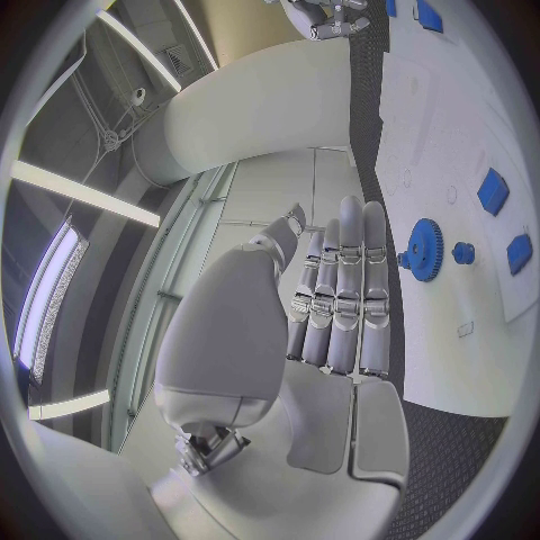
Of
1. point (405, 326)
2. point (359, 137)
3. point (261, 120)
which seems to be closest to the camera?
point (405, 326)

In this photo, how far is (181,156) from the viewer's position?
4.200 feet

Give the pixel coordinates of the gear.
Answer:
(423, 249)

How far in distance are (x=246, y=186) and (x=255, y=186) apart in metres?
0.10

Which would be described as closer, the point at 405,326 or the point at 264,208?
the point at 405,326

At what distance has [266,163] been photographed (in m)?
1.50

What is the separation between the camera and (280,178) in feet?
4.47

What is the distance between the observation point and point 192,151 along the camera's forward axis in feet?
4.05

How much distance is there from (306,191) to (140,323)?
1876mm

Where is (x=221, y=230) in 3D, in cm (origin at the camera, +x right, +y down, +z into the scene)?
(-46.6, -29.7, 132.3)

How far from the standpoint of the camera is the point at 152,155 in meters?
1.17

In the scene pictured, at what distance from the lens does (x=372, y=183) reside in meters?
0.28

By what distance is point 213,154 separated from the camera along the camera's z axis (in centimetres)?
130.9

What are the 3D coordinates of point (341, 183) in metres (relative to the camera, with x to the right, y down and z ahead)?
(0.606, -0.613, 1.186)

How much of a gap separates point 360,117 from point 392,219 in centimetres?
28.7

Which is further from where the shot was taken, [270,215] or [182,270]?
[182,270]

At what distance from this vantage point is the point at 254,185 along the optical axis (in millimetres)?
1418

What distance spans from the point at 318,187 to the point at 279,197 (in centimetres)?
35.4
